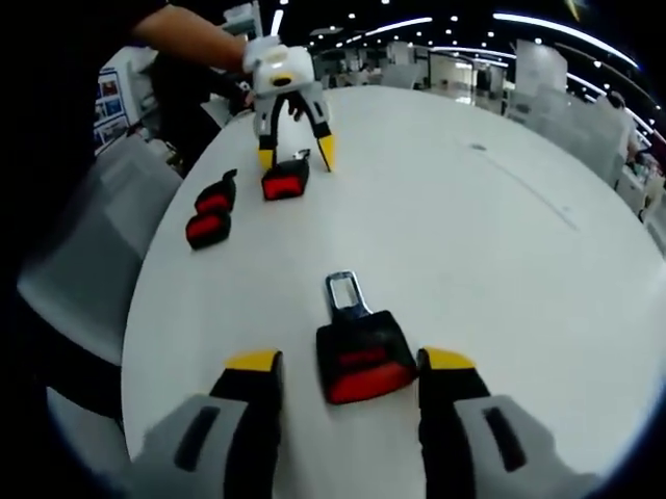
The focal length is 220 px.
Say whether point (x=350, y=416) sits closer to the lens than point (x=392, y=103) does. (yes/no) yes
I wonder if point (x=367, y=390) is further away from the camera than point (x=368, y=70). (yes/no) no
Nearer to camera: point (x=489, y=313), or point (x=447, y=138)? point (x=489, y=313)
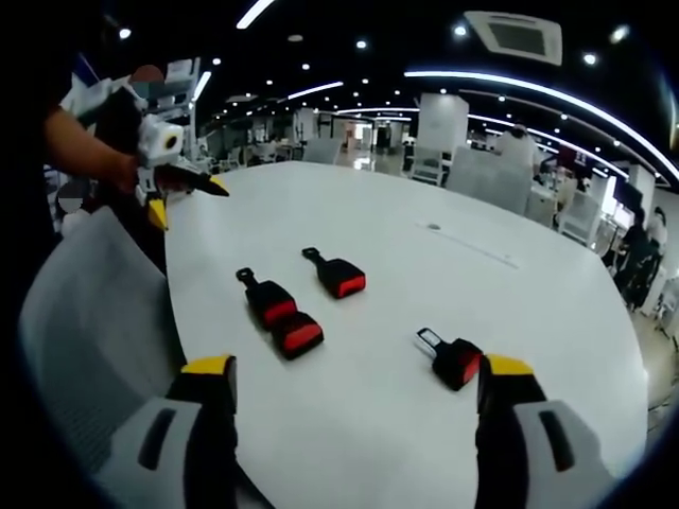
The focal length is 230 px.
Say whether point (x=441, y=174) sits closer to the lens than point (x=419, y=257) does. (yes/no) no
I wonder if point (x=238, y=98) is further away from the camera than point (x=358, y=126). (yes/no) no
Nearer to camera: point (x=479, y=240), or point (x=253, y=294)? point (x=253, y=294)
